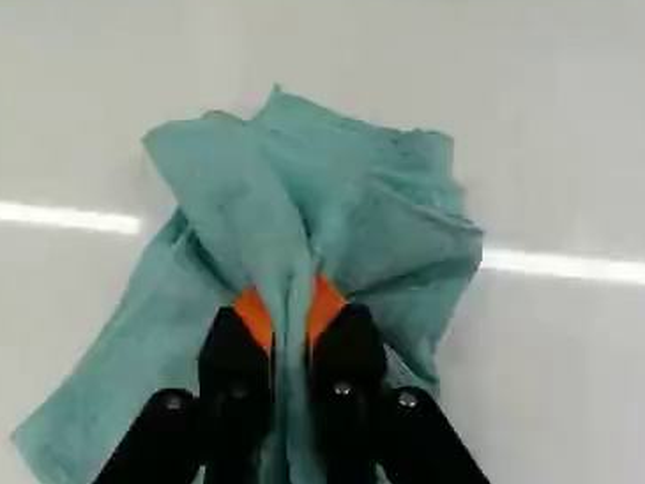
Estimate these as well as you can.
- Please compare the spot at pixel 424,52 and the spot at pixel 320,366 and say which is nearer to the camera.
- The spot at pixel 320,366.
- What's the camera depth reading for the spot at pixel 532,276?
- Roughly 22.4 cm.
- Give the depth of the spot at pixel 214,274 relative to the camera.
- Roughly 18.1 cm.
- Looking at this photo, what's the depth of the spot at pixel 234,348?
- Roughly 12.1 cm.
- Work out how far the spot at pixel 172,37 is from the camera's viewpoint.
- Roughly 27.2 cm.
